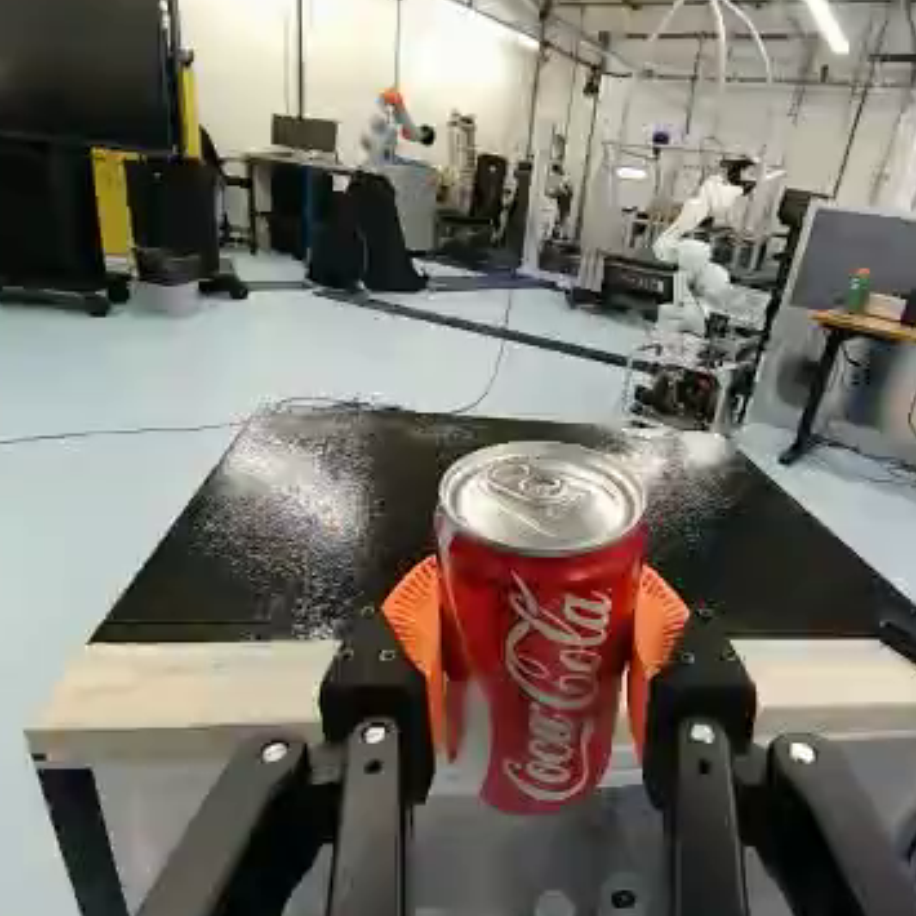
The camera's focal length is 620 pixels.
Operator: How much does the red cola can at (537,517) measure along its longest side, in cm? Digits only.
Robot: 11.1
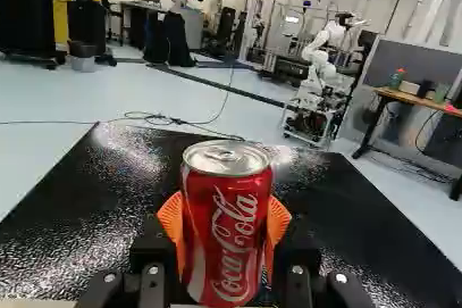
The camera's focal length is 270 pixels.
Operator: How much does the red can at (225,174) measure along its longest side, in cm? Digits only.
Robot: 11.1
